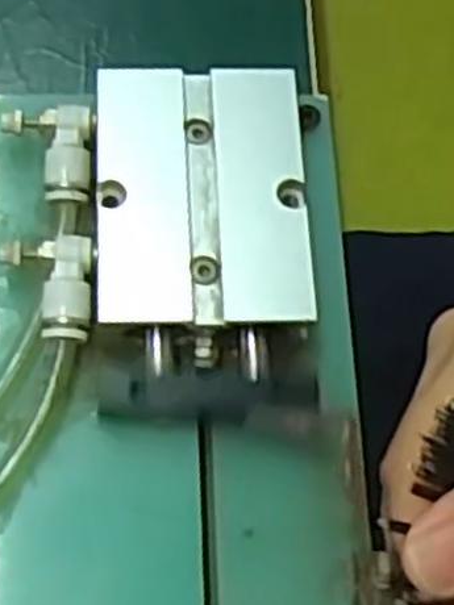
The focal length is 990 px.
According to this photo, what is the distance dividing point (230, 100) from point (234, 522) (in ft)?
0.362

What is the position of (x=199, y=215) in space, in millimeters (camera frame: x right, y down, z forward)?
(-7, -23, 256)

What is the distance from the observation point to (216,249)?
0.254 m

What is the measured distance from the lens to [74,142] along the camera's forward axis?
264mm

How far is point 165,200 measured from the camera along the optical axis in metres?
0.255

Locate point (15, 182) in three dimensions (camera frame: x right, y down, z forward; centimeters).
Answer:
(-6.0, -3.4, 27.3)

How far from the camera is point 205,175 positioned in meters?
0.260

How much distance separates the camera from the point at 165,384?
0.246 metres

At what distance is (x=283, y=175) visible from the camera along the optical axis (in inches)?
10.22

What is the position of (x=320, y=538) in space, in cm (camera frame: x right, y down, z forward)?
(2.3, 5.8, 25.0)

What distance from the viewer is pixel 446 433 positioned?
9.04 inches

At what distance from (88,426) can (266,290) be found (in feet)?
0.187

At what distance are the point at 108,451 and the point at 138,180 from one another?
7.0 cm

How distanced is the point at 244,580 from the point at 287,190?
0.099 metres

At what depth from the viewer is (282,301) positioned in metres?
0.248

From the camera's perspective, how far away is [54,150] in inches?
10.35

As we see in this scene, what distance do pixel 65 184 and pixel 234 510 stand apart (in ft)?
0.314
